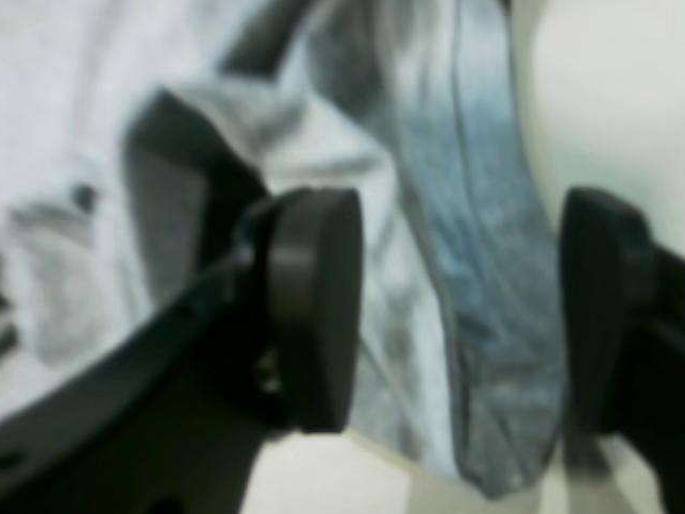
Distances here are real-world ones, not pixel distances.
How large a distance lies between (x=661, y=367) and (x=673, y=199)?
0.395 feet

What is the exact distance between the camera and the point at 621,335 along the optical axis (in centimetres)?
7.4

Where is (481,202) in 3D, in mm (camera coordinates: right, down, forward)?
(48, -19, 196)

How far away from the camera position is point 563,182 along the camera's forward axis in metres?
0.185

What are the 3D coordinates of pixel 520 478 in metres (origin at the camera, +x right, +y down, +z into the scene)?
(0.058, 0.072, 0.181)

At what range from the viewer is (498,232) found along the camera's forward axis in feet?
0.631

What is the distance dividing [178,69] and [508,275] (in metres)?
0.173

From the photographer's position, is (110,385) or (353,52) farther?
(353,52)

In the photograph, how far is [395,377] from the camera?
194mm

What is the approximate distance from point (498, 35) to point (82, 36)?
0.671ft

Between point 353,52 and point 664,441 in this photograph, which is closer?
point 664,441

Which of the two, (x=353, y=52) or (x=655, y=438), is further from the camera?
(x=353, y=52)

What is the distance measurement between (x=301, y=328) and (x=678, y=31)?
16.3cm

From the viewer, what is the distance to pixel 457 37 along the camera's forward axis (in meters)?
0.206

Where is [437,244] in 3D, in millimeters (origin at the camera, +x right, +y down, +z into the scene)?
(33, -4, 198)

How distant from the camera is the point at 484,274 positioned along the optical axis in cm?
19.2

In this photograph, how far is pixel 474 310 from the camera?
0.624 ft

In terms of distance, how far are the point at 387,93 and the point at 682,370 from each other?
0.558 ft

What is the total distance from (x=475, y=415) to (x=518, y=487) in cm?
2.7

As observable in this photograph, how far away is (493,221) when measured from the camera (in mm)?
194

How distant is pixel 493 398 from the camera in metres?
0.186
